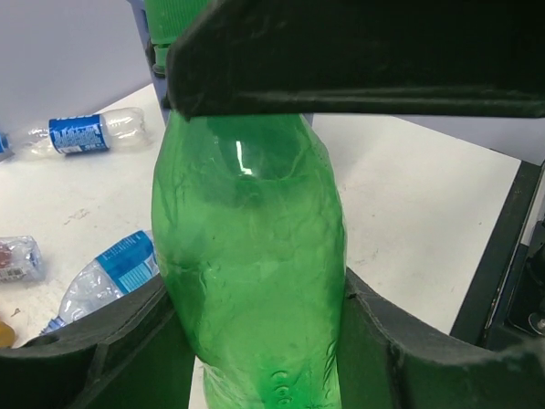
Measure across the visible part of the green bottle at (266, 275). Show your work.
Physical span ≈ 5.0 cm
Edges: (162, 275), (344, 275)
Span in pixels = 344 - 162 = 182 px
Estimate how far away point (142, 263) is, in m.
0.46
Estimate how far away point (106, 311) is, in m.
0.09
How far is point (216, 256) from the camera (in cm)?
9.8
